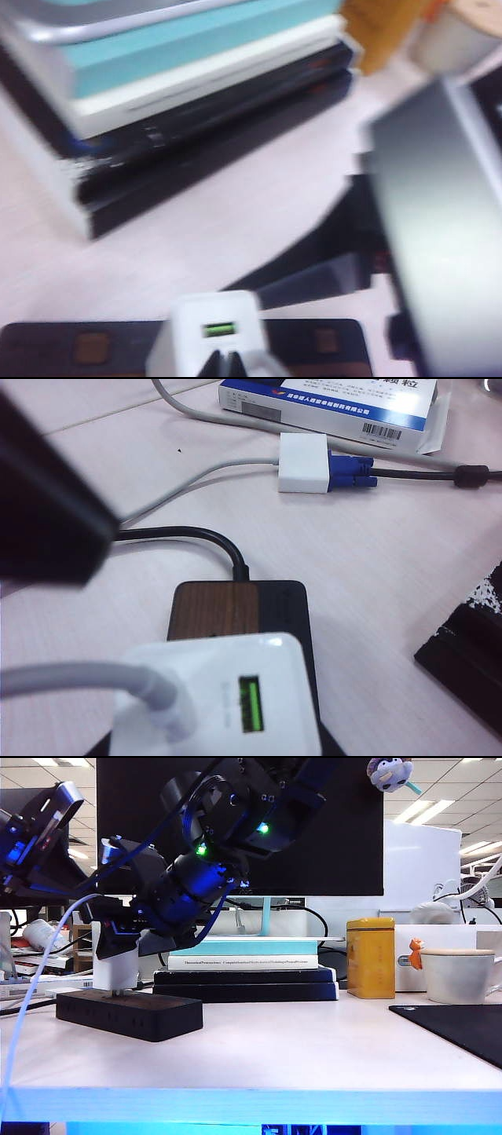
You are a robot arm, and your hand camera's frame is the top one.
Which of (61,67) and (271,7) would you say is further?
(271,7)

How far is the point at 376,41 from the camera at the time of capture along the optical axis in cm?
42.6

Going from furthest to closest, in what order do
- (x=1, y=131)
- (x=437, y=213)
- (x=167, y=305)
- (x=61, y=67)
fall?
(x=1, y=131)
(x=167, y=305)
(x=61, y=67)
(x=437, y=213)

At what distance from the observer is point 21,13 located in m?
0.213

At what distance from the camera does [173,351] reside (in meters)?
0.147

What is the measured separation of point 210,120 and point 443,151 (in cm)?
22.2

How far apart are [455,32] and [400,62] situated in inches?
2.67

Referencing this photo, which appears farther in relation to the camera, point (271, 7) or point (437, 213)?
point (271, 7)

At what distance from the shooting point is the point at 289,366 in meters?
0.226

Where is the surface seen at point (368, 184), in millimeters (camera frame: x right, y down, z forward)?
(48, -1, 166)

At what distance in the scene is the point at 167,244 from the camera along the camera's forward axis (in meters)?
0.280

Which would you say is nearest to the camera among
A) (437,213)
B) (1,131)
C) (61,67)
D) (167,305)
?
(437,213)

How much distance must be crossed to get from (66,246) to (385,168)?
22.2 cm

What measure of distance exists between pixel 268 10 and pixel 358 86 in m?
0.180

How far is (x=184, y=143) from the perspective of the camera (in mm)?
284

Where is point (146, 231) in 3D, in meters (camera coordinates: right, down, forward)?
(-0.069, 0.029, 0.281)

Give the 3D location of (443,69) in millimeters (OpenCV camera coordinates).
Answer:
(230, -143, 493)

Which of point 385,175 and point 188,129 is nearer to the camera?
point 385,175

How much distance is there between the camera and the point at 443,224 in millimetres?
85

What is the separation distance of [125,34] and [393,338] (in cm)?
20.7

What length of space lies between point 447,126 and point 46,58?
0.213 metres

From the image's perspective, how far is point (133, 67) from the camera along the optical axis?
9.67 inches

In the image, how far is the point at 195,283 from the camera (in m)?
0.271
